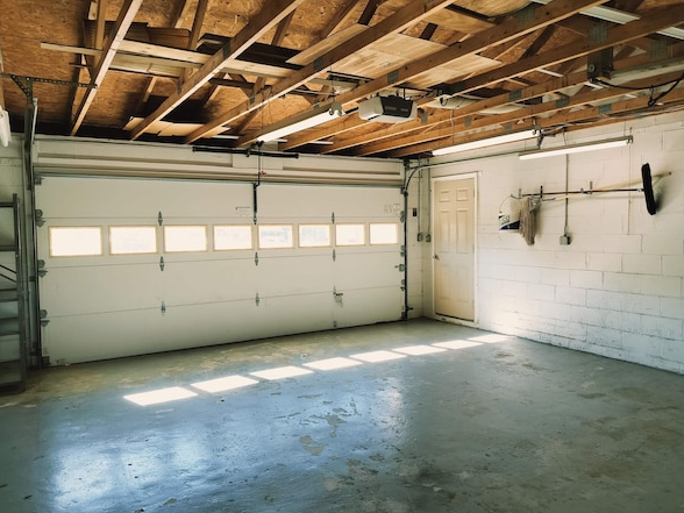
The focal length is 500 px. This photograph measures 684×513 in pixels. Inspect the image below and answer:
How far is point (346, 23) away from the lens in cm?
335

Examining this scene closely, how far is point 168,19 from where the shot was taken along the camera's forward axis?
327 centimetres

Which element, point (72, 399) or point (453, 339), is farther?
point (453, 339)

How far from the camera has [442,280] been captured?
25.2 ft

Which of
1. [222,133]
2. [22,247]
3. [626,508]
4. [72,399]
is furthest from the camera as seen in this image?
[222,133]

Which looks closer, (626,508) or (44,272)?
(626,508)

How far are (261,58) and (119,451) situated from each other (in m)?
2.81

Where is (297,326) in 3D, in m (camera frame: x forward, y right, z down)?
(6.90, -0.62, 0.97)

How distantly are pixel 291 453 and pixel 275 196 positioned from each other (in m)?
4.04

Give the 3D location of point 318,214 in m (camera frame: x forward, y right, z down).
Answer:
(7.04, -0.34, -0.59)

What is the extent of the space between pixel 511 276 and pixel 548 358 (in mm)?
1379

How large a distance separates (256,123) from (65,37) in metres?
2.61

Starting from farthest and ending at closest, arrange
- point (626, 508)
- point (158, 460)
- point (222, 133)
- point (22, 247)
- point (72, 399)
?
1. point (222, 133)
2. point (22, 247)
3. point (72, 399)
4. point (158, 460)
5. point (626, 508)

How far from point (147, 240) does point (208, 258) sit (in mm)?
765

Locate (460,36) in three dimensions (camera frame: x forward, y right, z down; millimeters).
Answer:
(3634, 863, -1609)

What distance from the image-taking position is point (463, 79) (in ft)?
12.9

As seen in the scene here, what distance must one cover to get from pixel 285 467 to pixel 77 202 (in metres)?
4.02

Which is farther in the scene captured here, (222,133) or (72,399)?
(222,133)

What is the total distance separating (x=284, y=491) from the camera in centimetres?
283

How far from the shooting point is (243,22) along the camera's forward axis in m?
3.41

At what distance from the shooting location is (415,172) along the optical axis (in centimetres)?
780

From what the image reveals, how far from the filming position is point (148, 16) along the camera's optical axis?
127 inches

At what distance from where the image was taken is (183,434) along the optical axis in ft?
11.9
